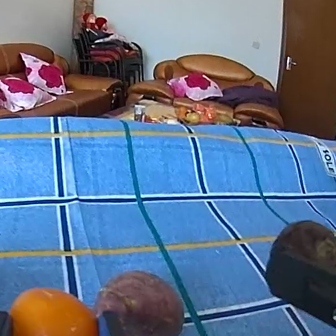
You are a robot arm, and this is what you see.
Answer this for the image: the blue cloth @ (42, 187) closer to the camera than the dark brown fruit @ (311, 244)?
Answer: no
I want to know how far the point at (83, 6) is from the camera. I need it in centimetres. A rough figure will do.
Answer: 413 cm from the camera.
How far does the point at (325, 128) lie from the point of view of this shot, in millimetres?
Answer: 4049 mm.
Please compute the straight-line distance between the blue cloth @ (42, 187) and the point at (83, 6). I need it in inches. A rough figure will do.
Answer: Somewhere around 176 in.
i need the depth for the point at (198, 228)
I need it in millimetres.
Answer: The camera is 322 mm from the point at (198, 228).
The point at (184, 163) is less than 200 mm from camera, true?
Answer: no
